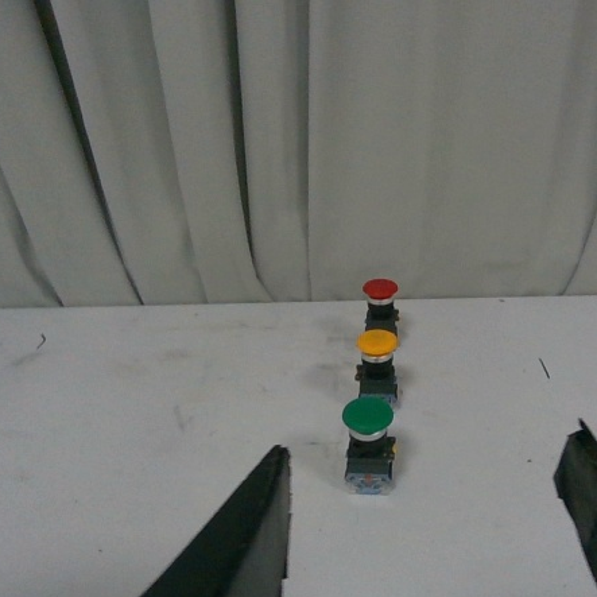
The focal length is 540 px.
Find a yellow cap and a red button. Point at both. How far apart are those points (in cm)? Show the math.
Yellow cap: pixel (376, 342), depth ≈ 48.1 cm
Red button: pixel (379, 289), depth ≈ 57.8 cm
Gap in the image plane ≈ 5.6 cm
Depth gap = 57.8 − 48.1 = 9.7 cm
Distance = √(gap in the image plane² + depth gap²) = √(5.6² + 9.7²) = 11.2 cm
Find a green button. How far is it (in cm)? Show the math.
Position in the image: (367, 417)
Opposite edges: (342, 416), (392, 416)
Span in the image = 392 − 342 = 50 px
Physical span ≈ 3.7 cm
Depth = focal length × physical span / span in the image = 540 × 3.7 / 50 = 40.0 cm
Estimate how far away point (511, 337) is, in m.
0.62
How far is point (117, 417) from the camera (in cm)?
51.9
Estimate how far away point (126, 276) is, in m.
0.68
